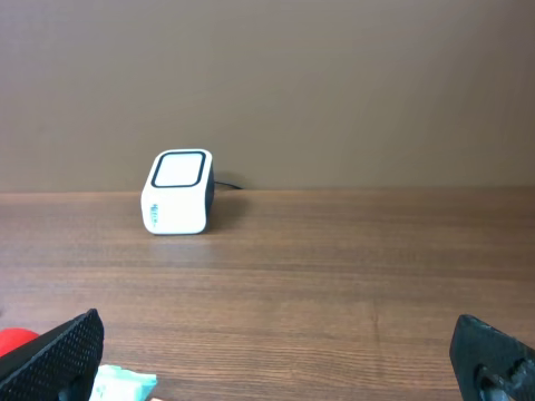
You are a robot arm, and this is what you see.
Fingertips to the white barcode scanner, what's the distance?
42.3 cm in a straight line.
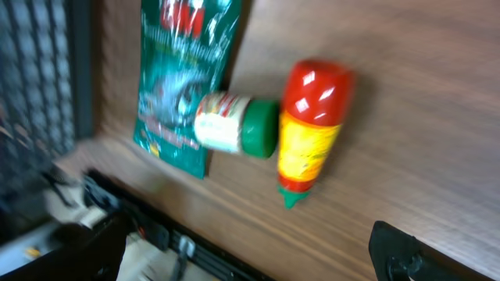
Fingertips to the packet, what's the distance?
26.6 cm in a straight line.
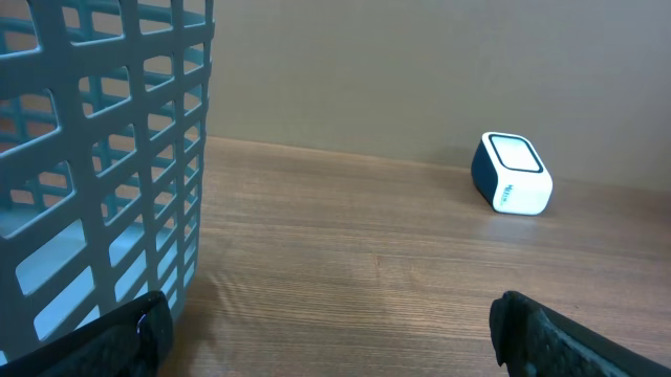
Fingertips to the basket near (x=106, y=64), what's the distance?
10.7 cm in a straight line.
